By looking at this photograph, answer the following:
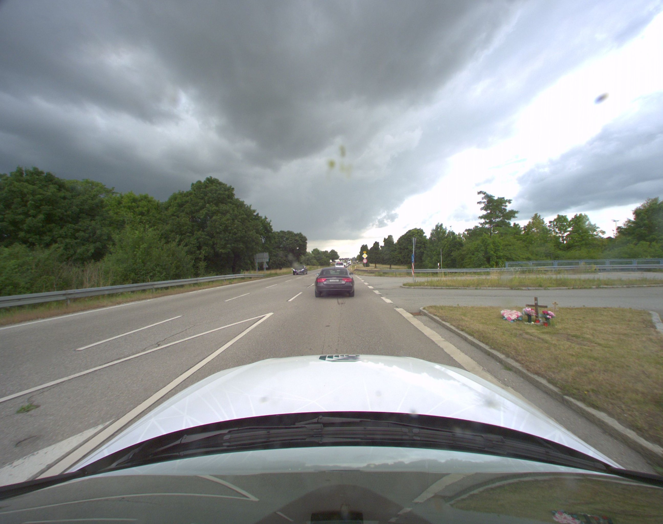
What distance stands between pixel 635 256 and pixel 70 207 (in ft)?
174

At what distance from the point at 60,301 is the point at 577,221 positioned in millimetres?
55525

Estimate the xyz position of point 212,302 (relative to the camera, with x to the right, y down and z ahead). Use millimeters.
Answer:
(-5212, 1728, 10457)

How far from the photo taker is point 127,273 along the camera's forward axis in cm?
1393

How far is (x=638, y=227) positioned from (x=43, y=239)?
206 feet

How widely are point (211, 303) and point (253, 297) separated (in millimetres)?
1999

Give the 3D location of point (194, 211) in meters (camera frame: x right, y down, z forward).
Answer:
(-15.61, -5.31, 27.27)

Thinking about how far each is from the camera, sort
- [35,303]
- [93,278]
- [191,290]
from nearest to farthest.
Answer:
[35,303] < [93,278] < [191,290]

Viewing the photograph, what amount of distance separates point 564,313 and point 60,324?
13674 millimetres

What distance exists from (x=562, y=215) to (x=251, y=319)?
4962 centimetres

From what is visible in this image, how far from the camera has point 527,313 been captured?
5.87 metres

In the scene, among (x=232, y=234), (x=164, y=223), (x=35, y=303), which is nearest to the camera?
(x=35, y=303)

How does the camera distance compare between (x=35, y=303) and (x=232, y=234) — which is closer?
(x=35, y=303)

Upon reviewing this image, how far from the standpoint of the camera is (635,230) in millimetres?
32299

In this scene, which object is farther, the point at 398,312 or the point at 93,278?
the point at 93,278

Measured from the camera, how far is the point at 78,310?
8635mm

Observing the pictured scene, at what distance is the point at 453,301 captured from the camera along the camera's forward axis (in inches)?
378

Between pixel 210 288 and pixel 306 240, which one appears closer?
pixel 210 288

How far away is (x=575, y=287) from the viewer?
1340 cm

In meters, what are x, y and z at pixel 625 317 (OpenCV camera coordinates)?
(6.91, 1.35, 5.93)

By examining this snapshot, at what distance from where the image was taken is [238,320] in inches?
273

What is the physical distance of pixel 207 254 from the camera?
2612cm

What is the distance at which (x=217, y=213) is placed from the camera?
27.4 meters
